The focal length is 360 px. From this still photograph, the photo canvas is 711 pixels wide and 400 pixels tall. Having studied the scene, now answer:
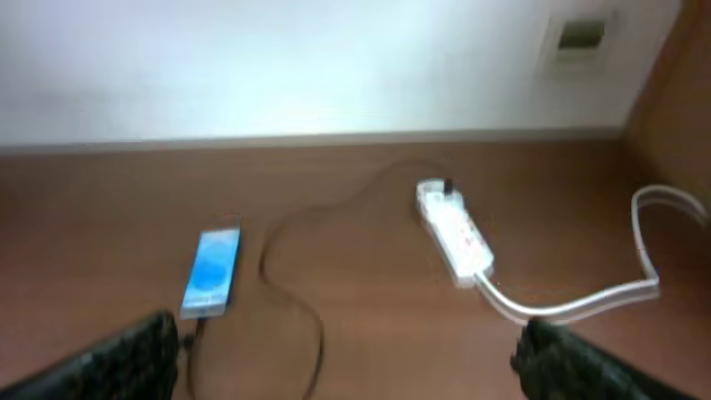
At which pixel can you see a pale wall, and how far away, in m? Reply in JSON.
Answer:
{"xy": [278, 67], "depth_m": 0.780}

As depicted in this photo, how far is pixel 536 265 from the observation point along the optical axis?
580mm

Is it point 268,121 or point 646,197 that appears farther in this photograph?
point 268,121

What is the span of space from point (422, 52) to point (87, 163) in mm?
840

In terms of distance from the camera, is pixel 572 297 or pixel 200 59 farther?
pixel 200 59

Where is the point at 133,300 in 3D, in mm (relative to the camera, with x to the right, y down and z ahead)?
(-353, 165, 578)

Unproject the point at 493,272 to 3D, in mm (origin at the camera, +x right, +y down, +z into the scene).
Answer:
(226, 118, 575)

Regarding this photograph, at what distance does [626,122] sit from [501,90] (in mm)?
312

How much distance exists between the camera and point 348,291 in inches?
22.31

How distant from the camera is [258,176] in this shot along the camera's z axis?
2.624 feet

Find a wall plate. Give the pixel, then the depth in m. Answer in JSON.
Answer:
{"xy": [579, 36], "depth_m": 0.710}

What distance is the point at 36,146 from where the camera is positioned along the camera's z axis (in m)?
0.936

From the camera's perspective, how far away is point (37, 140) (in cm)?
92.6

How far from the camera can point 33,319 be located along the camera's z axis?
563 millimetres

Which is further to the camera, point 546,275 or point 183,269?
point 183,269

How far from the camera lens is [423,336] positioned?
50.5cm

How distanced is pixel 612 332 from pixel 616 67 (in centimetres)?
56.2

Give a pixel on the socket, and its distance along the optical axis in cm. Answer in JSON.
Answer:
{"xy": [456, 227], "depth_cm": 61.4}

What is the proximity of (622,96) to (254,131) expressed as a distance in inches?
33.38

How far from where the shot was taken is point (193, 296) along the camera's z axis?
569 millimetres
